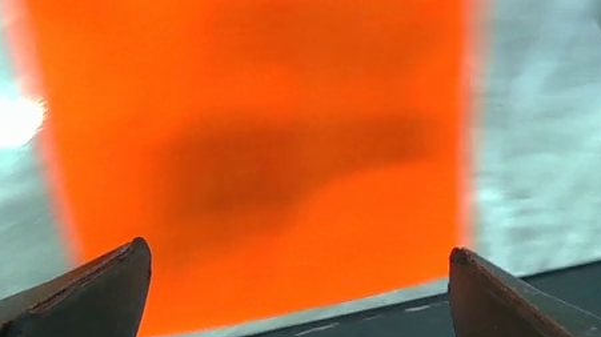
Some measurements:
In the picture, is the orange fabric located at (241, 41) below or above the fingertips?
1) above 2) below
1) above

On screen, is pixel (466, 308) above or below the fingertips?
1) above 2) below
2) below

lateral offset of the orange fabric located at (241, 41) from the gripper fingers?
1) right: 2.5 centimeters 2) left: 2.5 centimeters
2) left: 2.5 centimeters

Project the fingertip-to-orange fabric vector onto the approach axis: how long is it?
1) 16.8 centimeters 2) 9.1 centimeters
2) 9.1 centimeters

